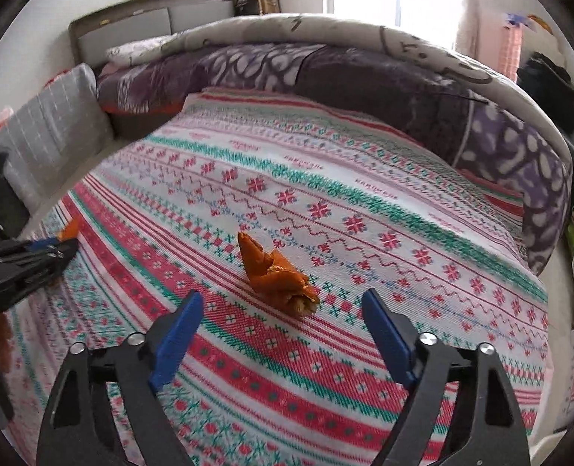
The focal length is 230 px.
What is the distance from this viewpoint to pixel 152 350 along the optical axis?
6.2cm

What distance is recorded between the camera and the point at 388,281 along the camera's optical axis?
13.9cm

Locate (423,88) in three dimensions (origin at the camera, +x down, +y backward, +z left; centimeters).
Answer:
(-20.0, -23.1, -19.0)

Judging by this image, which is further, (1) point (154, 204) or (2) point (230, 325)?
(1) point (154, 204)

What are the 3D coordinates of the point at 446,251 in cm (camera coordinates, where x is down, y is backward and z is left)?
(1.5, -14.8, -12.5)

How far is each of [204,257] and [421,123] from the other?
309 mm

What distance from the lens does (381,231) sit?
0.161 metres

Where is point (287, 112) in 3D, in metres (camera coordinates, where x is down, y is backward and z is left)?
(-0.166, -0.287, -0.001)

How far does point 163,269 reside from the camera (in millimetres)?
151

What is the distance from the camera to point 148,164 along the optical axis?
9.00 inches

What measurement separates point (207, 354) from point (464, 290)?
0.181 meters

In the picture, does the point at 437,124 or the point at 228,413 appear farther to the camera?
the point at 437,124

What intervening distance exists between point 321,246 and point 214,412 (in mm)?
127

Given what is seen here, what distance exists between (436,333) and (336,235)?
9.9 centimetres

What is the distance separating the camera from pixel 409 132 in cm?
26.2

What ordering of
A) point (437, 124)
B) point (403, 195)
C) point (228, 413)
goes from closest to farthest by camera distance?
point (228, 413) → point (403, 195) → point (437, 124)

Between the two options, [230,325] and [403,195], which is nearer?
[230,325]

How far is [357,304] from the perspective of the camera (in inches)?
5.24

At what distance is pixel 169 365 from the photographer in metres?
0.066

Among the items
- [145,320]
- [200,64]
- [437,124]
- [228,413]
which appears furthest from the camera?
[200,64]

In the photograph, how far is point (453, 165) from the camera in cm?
25.1

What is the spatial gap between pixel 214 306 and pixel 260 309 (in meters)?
0.029
